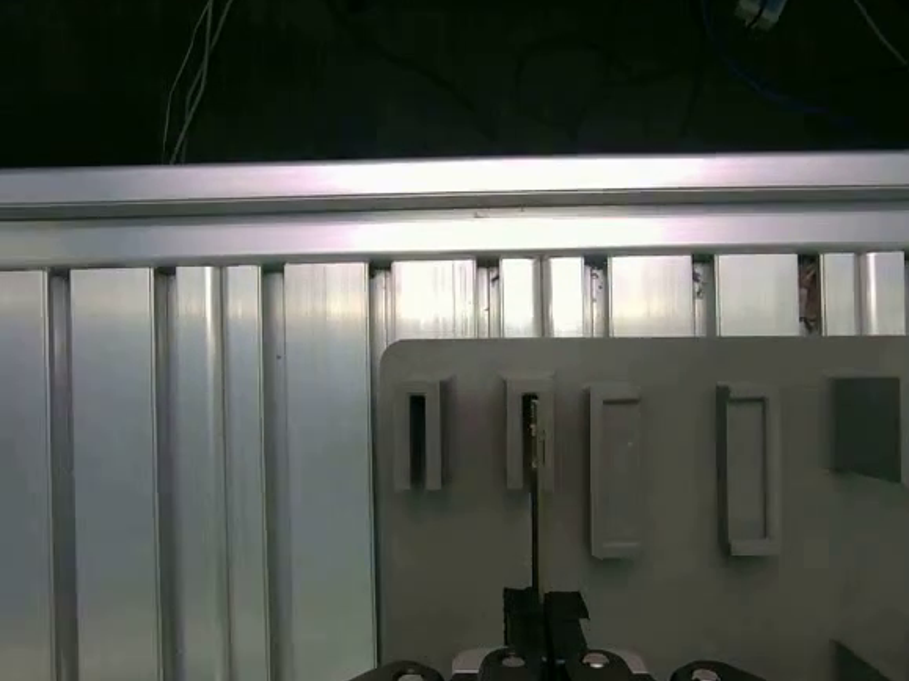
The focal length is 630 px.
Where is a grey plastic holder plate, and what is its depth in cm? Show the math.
Pixel: (688, 452)
Opposite edges: (666, 339), (666, 675)
Span in pixels = 675 - 339 = 336 px
Real span ≈ 12.0 cm
Depth = focal length · real span / span in pixels = 630 · 12.0 / 336 = 22.5 cm
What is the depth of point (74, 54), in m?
1.065
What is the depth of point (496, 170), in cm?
23.0
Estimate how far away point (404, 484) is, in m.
0.199
